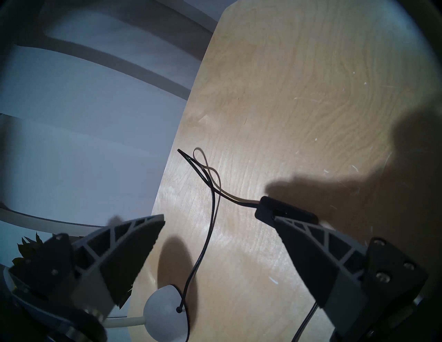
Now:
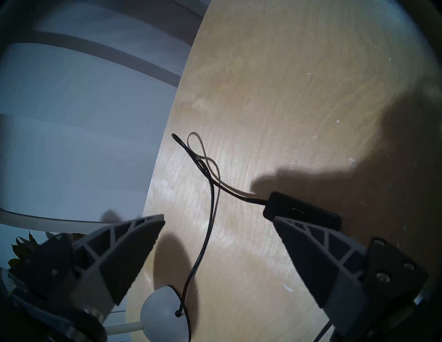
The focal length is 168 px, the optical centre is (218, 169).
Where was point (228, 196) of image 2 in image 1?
[227, 202]
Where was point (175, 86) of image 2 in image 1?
[184, 98]
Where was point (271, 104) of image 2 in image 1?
[264, 123]
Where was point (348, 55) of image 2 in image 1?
[329, 81]
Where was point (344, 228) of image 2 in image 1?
hidden
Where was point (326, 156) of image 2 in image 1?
[306, 168]
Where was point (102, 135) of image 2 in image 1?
[112, 143]
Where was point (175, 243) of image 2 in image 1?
[179, 245]
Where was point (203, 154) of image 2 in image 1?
[206, 165]
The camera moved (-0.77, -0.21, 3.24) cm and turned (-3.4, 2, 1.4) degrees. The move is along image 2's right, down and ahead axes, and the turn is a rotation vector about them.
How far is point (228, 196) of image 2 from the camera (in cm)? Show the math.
Same point in image 1: (227, 202)
Lens distortion: small
Without the rotation = (227, 202) rotated by (3.4, -2, -1.4) degrees = (222, 192)
Shift in x = 222 - 228 = -6 px, too small to triangulate
Depth ≈ 20.9 cm
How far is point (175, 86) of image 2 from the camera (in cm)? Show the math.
Same point in image 1: (184, 98)
Lens distortion: small
Without the rotation = (184, 98) rotated by (3.4, -2, -1.4) degrees = (175, 86)
Shift in x = 175 - 175 = 0 px, too small to triangulate
Depth ≈ 140.3 cm
